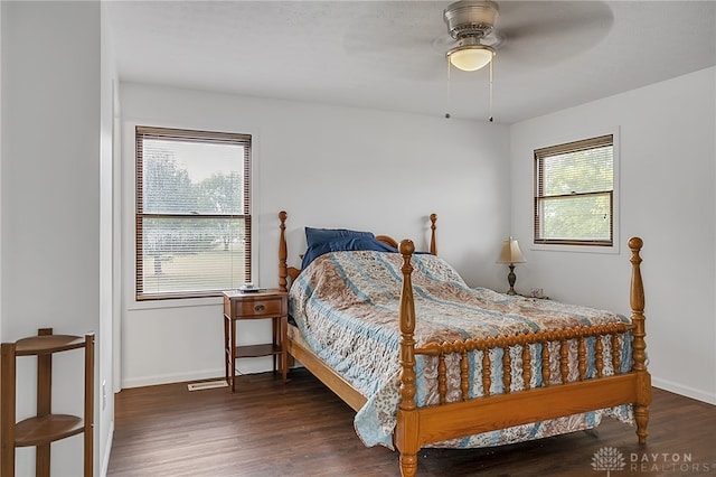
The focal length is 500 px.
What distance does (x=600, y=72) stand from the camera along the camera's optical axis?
3770 mm

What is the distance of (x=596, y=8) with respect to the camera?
8.75ft

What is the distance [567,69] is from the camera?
3.71 m

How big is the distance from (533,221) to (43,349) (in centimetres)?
465

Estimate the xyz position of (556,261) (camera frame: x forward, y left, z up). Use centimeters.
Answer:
(507, -199, -23)

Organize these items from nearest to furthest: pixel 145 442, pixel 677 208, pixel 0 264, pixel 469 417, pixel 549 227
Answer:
pixel 0 264 → pixel 469 417 → pixel 145 442 → pixel 677 208 → pixel 549 227

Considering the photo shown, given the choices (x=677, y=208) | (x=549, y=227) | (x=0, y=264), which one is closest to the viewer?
(x=0, y=264)

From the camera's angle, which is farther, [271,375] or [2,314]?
[271,375]

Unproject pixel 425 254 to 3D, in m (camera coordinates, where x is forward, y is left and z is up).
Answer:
(4.69, -0.63, -0.15)

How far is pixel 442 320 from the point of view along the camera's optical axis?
9.61ft

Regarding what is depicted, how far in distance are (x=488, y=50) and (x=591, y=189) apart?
8.11 feet

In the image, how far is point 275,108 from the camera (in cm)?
455

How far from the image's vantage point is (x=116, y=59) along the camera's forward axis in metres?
3.48

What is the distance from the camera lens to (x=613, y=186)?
14.6ft

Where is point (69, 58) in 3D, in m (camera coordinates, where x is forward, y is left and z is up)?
(2.19, 1.25, 0.78)

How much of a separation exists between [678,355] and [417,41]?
3125 mm

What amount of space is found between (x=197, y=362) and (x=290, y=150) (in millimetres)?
2018

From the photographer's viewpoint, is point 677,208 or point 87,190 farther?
point 677,208

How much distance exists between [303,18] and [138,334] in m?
2.80

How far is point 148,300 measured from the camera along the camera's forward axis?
13.5 feet

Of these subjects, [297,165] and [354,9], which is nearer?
[354,9]

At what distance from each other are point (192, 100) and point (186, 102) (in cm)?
6

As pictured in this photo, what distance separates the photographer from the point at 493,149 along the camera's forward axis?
5.58 m
